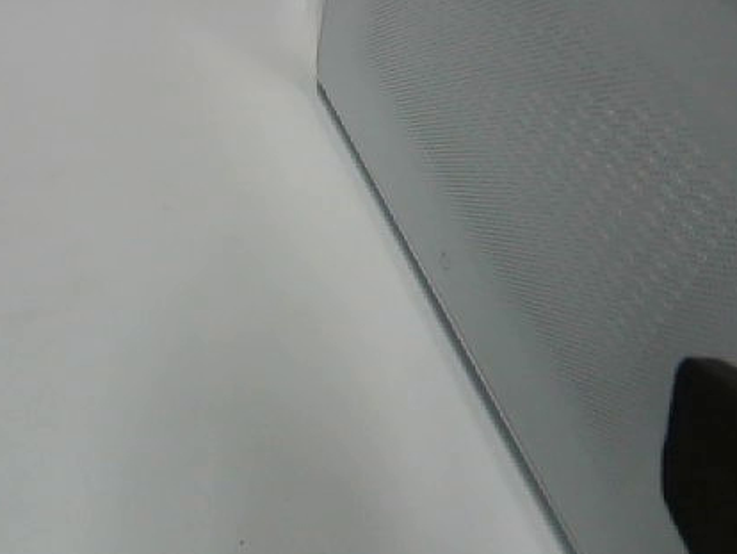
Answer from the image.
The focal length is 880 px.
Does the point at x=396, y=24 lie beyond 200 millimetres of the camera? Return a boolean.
true

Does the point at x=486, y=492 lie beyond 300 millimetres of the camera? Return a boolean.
true

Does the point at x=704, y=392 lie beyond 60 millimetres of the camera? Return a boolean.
true

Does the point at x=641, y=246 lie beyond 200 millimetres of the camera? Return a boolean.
true

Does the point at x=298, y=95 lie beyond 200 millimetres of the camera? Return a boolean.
true

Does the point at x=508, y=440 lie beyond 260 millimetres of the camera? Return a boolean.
true

